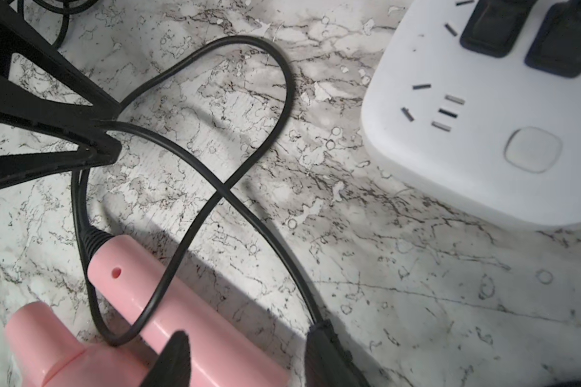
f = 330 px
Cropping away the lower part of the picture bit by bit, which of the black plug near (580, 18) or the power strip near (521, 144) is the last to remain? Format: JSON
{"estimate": "the black plug"}
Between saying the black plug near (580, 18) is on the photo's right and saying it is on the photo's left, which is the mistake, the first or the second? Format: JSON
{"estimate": "the second"}
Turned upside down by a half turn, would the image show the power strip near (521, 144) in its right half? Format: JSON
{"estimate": "no"}
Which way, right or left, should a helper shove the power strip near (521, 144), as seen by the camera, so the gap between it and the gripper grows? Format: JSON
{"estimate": "right"}
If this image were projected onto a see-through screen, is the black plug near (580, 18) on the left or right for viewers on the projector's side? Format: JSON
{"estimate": "right"}
